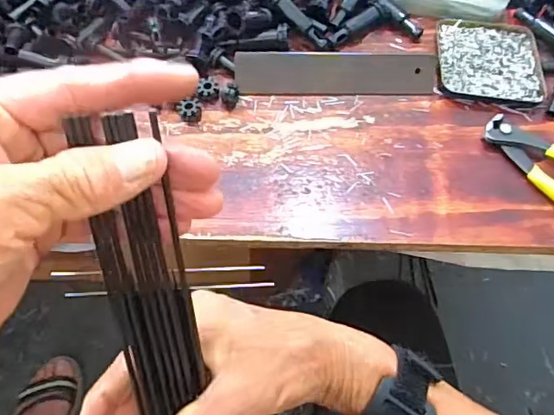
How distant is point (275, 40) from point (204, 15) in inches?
3.01

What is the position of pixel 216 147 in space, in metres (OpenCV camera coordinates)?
(-0.048, -0.050, 0.439)

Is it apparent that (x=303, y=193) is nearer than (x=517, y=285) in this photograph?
Yes

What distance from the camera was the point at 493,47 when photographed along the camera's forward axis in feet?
1.589

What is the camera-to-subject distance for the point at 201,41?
468 mm

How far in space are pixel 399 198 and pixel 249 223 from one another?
120mm

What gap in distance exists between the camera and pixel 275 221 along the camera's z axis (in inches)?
16.22

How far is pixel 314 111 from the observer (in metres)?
0.457

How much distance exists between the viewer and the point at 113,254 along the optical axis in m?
0.233

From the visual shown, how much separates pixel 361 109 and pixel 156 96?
0.282 meters

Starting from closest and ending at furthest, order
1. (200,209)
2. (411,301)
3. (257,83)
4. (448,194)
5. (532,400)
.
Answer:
(200,209), (448,194), (257,83), (411,301), (532,400)

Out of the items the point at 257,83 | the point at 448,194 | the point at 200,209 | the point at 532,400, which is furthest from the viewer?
the point at 532,400

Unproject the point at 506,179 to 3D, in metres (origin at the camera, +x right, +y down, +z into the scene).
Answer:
(0.190, -0.024, 0.429)

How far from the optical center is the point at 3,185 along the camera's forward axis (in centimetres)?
17.1

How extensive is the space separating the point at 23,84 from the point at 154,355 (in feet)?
0.452

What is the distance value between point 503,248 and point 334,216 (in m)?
0.131

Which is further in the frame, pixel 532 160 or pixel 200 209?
pixel 532 160

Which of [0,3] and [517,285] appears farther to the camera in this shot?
[517,285]

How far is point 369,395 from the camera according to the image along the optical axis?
30.4cm

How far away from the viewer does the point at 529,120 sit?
45.7 cm

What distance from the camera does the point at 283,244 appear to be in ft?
1.343

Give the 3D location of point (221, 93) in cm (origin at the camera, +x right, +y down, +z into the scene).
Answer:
(-4.6, -9.9, 45.6)

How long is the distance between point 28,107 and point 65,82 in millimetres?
15
